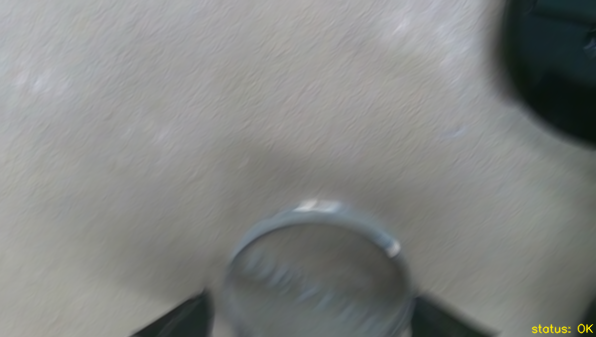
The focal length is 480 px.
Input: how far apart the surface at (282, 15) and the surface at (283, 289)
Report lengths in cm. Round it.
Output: 8 cm
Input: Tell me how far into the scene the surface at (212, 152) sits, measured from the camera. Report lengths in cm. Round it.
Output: 14 cm
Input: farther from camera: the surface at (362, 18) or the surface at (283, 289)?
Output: the surface at (283, 289)
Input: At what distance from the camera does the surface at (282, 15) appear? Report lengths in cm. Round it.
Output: 12 cm
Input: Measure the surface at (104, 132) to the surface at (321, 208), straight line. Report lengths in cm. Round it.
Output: 6 cm
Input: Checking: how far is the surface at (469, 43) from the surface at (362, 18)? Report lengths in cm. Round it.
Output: 3 cm
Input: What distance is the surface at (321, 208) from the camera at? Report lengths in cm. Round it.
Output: 14 cm
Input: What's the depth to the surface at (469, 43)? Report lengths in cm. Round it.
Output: 12 cm
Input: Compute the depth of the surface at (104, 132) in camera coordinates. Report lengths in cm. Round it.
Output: 13 cm
